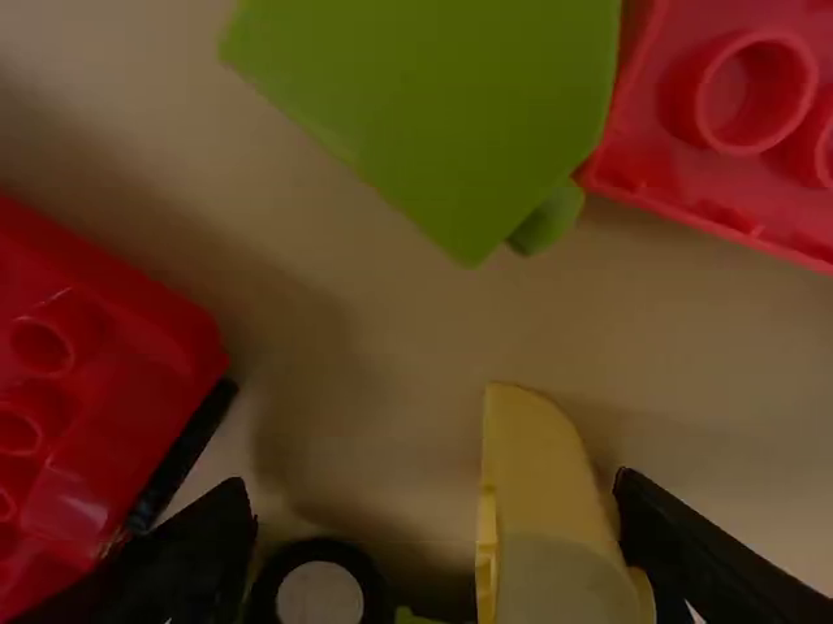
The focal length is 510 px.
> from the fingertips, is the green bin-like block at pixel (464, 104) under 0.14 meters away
yes
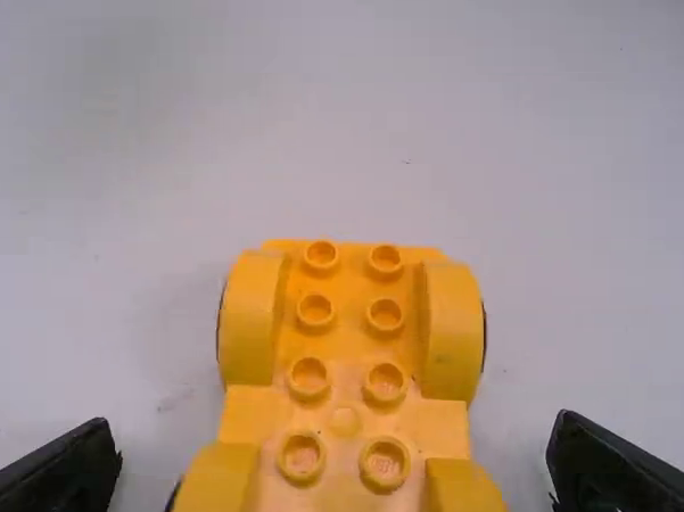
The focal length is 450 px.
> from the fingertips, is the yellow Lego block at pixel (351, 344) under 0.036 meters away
yes
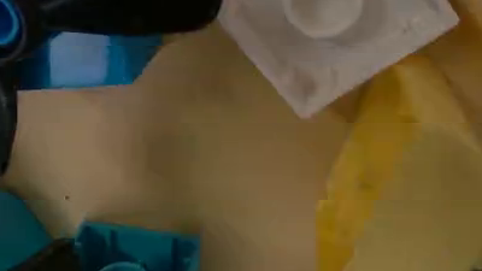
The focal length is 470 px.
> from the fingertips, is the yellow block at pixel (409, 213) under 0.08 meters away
yes
